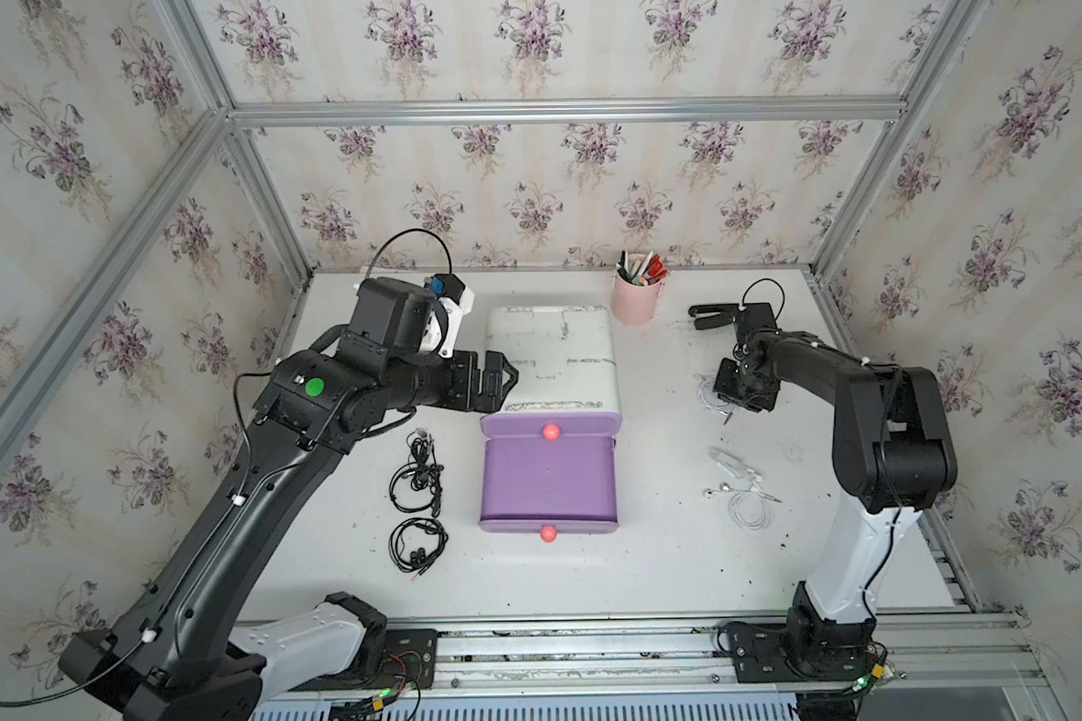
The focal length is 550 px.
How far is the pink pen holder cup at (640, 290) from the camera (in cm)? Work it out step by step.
Edges: (640, 254), (640, 325)
Real size ≈ 14.5 cm
Size in pixels = 325 - 254 = 71 px
Distance = focal length × real size / size in pixels = 550 × 14.5 / 71 = 112.3 cm
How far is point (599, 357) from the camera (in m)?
0.801
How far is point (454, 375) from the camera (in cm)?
58.8
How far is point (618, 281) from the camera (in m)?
1.070
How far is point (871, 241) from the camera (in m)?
1.121
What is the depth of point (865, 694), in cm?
70.5
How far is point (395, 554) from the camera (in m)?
0.835
